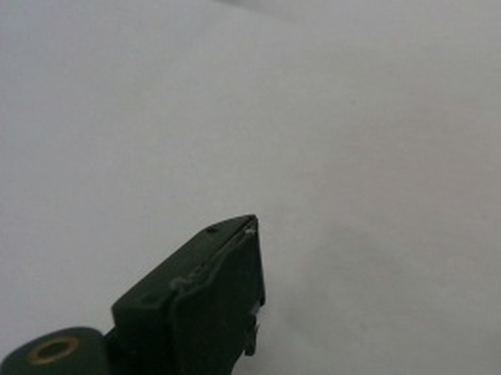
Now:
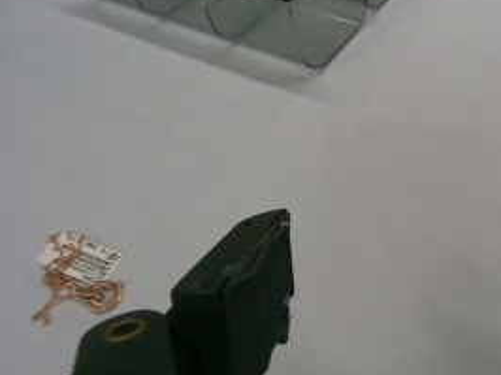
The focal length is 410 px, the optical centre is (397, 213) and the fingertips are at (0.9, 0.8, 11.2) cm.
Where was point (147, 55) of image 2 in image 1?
out of view
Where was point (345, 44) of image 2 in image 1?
out of view
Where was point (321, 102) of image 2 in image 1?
[263, 16]
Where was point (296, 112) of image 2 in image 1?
[231, 28]
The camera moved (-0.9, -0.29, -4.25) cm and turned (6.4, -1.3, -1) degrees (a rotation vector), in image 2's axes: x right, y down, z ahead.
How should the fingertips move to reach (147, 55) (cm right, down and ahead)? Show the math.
In image 1: out of view, so can't triangulate
Depth ≈ 23.8 cm
Right of the camera ≈ -14.7 cm
Down from the camera ≈ -9.3 cm
From the fingertips = (right, down, depth) - fingertips = (-14.7, -9.3, 23.8) - (0.9, 0.8, 11.2) = (-15.6, -10.1, 12.6) cm
If I closed now, would that point be between the fingertips? no
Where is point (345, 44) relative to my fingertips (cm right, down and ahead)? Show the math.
In image 1: out of view, so can't triangulate
Depth ≈ 23.2 cm
Right of the camera = (x - centre x) × depth / focal length = (345 - 397) × 23.2 / 410 = -2.9 cm
Down from the camera = (y - centre y) × depth / focal length = (44 - 213) × 23.2 / 410 = -9.6 cm
From the fingertips = (right, down, depth) - fingertips = (-2.9, -9.6, 23.2) - (0.9, 0.8, 11.2) = (-3.8, -10.4, 12.0) cm
If I closed now, would that point be between the fingertips? no
